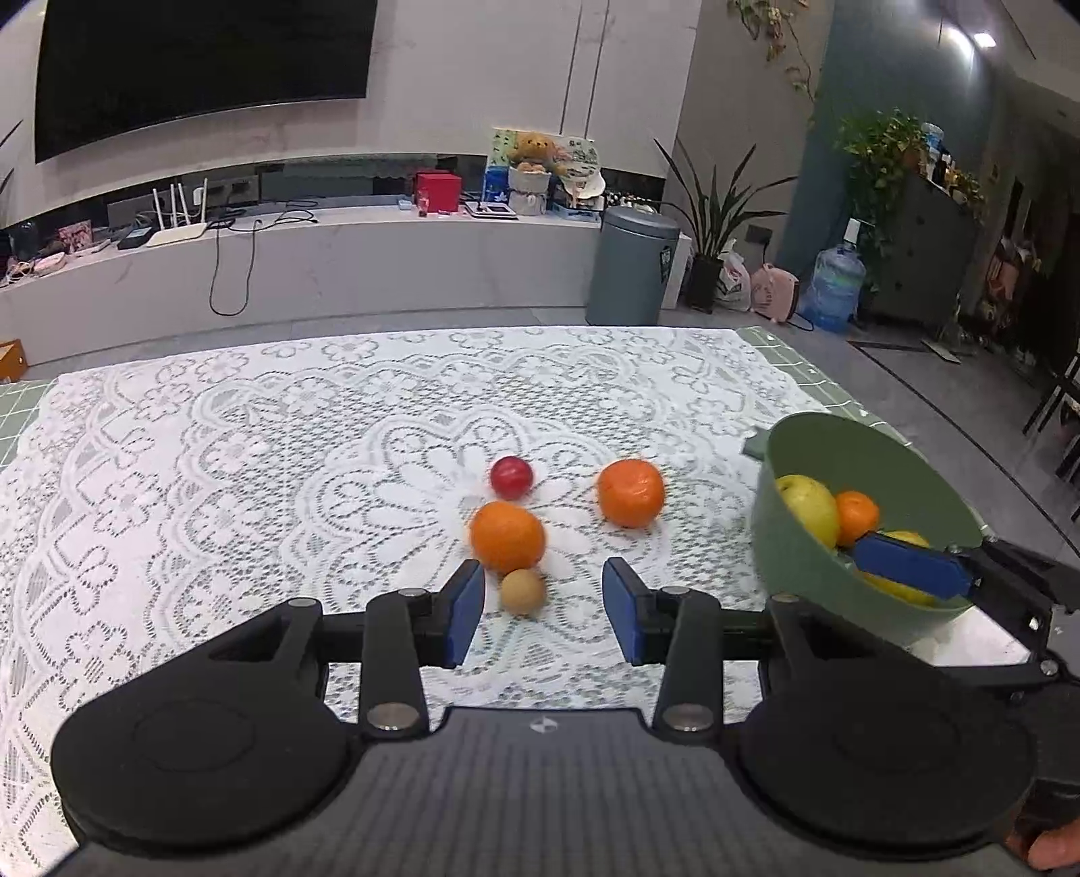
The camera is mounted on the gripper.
From the small brown fruit at <521, 592>, the spot where the orange at <507, 538> is lies, in the camera's frame, 1 cm to the left, 3 cm up and 1 cm forward.
To get to the spot where the small red fruit at <510, 477> is, the small brown fruit at <521, 592> should go, by the camera's axes, 1 cm to the left, 6 cm up and 7 cm forward.
